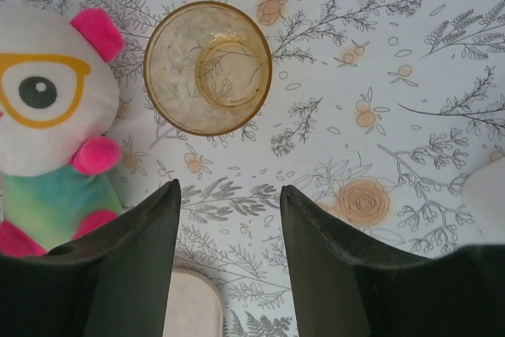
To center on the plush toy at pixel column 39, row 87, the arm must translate left.
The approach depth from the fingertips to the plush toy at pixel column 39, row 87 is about 8.3 centimeters.
